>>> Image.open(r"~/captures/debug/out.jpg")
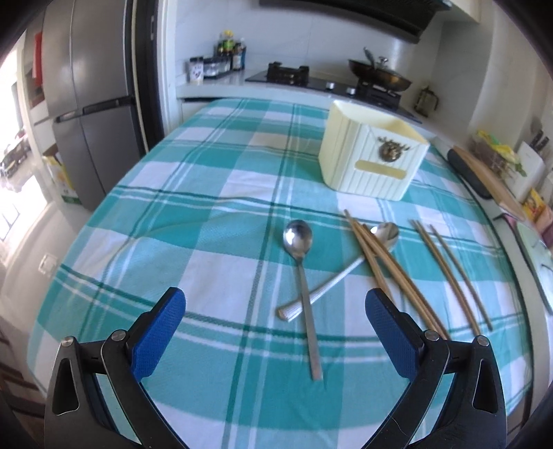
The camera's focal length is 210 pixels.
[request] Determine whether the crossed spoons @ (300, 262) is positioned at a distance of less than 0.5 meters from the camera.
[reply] yes
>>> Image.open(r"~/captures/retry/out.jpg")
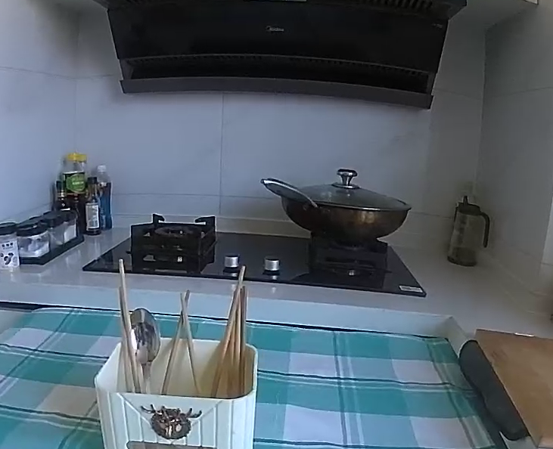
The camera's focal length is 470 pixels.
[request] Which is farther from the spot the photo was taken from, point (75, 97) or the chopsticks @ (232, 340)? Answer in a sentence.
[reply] In this photo, of point (75, 97) and the chopsticks @ (232, 340), the more distant one is point (75, 97).
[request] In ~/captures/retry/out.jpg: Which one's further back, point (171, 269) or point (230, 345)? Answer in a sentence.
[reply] Seen from the camera, of point (171, 269) and point (230, 345) the further one is point (171, 269).
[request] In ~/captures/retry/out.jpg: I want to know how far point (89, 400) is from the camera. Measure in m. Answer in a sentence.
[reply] Point (89, 400) is at a depth of 0.586 meters.
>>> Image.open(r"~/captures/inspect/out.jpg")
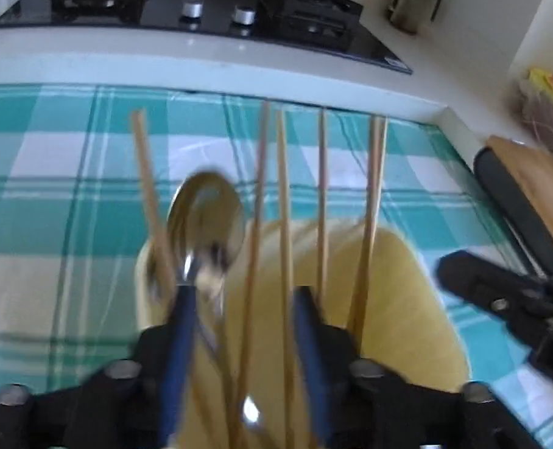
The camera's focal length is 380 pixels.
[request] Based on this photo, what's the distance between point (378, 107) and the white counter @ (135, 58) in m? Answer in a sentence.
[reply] The actual distance between point (378, 107) and the white counter @ (135, 58) is close to 0.390 meters.
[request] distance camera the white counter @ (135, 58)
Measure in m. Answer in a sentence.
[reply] The white counter @ (135, 58) appears at a camera distance of 0.437 meters.
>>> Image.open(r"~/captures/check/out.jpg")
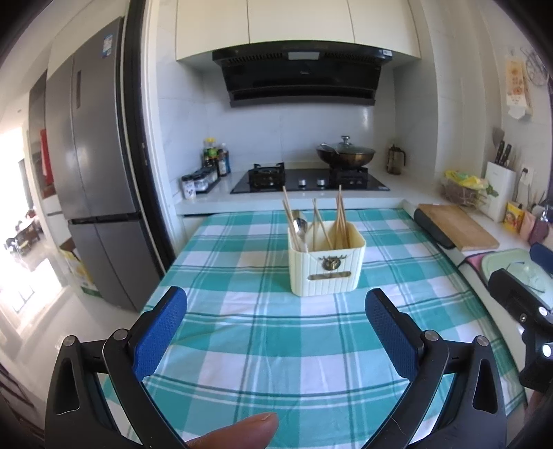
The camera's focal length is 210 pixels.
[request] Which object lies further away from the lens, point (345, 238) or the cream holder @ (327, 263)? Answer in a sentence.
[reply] In this photo, of point (345, 238) and the cream holder @ (327, 263), the more distant one is point (345, 238).
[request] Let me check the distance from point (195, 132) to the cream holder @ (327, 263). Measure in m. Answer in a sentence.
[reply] The distance of point (195, 132) from the cream holder @ (327, 263) is about 1.081 meters.
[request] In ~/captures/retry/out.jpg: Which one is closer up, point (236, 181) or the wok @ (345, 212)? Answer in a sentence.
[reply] Comparing point (236, 181) and the wok @ (345, 212), the smaller distance from the camera belongs to the wok @ (345, 212).
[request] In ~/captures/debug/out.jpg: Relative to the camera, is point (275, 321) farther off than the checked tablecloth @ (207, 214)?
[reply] no
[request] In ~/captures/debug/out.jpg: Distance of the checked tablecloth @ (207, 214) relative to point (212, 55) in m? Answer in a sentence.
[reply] The 3D distance between point (212, 55) and the checked tablecloth @ (207, 214) comes to 1.040 meters.
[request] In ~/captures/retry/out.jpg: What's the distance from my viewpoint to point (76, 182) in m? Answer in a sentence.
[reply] The depth of point (76, 182) is 1.299 meters.
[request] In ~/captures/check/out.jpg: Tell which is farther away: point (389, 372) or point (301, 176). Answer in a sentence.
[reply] Of point (389, 372) and point (301, 176), the camera is farther from point (301, 176).
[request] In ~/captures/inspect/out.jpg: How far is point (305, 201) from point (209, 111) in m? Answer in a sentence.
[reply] distance from point (305, 201) to point (209, 111) is roughly 0.179 meters
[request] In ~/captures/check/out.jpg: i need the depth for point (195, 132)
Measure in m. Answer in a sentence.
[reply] Along the camera's viewing axis, point (195, 132) is 1.091 meters out.
